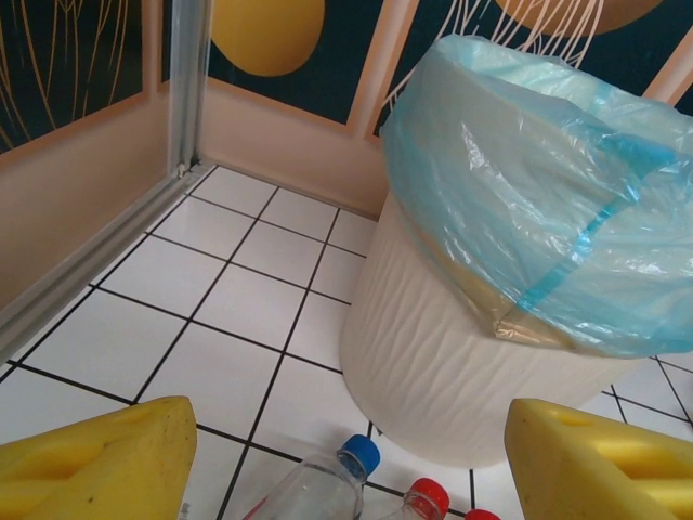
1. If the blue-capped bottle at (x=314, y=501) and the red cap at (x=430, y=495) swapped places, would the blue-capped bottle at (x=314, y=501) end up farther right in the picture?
yes
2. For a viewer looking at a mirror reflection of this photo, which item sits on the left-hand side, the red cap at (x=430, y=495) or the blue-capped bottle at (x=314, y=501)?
the red cap
